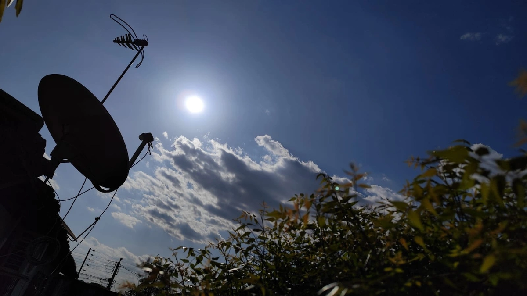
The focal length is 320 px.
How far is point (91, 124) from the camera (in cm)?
188.4
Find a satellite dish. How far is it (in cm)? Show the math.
Pixel: (83, 131)
Edge pixels: (46, 75), (119, 186)
Size in the image = sqrt((119 - 46)^2 + (186 - 75)^2) = 133 px
True size ≈ 78.5 cm
Distance from the camera = focal length * true size / size in the image = 320 * 78.5 / 133 = 188.9 cm
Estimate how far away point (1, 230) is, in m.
2.252
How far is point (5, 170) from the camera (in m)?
1.827
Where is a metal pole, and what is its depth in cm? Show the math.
Pixel: (122, 75)
Edge pixels: (101, 103), (143, 46)
Size in the image = sqrt((143 - 101)^2 + (103 - 46)^2) = 71 px
True size ≈ 56.2 cm
Distance from the camera = focal length * true size / size in the image = 320 * 56.2 / 71 = 253.3 cm
